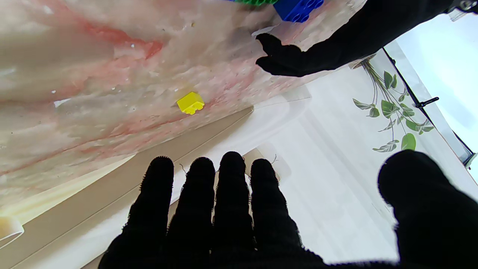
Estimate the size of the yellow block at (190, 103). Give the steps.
Real size ~ 3.8 cm
Edges: (181, 110), (201, 97)
Apparent size = sqrt((201 - 181)**2 + (110 - 97)**2) = 24 px
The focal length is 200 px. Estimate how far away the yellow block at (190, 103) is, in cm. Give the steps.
Distance from the camera = focal length * real size / apparent size = 200 * 3.8 / 24 = 31.7 cm
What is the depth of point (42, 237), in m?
0.376
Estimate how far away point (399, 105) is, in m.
0.852
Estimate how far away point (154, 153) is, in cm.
48.7
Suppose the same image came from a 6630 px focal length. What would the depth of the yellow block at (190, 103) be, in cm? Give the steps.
Distance from the camera = focal length * real size / apparent size = 6630 * 3.8 / 24 = 1049.8 cm
